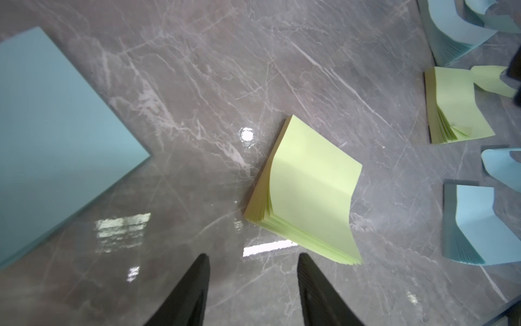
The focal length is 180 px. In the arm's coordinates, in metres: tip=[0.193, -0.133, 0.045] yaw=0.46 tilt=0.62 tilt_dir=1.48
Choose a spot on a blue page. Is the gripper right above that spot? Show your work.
Blue page: at (69, 148)
Going straight down, the gripper lands at: (238, 240)
Offset right in the image: about -0.089 m
Offset up in the image: about 0.056 m
Image right, in the arm's axes = (cos(yaw), sin(yaw)) = (cos(0.46), sin(0.46)) = (0.896, 0.444)
Image up, in the arm's axes = (-sin(yaw), cos(yaw)) = (-0.444, 0.896)
Move = offset right * image right + offset up * image up = -0.089 * (0.896, 0.444) + 0.056 * (-0.444, 0.896) = (-0.105, 0.011) m
Target = tip + move = (0.193, -0.133) + (-0.105, 0.011) = (0.088, -0.122) m
Distance to move = sqrt((-0.105)^2 + 0.011^2) = 0.106 m
Lined up (within 0.02 m)? 0.106 >= 0.02, so no
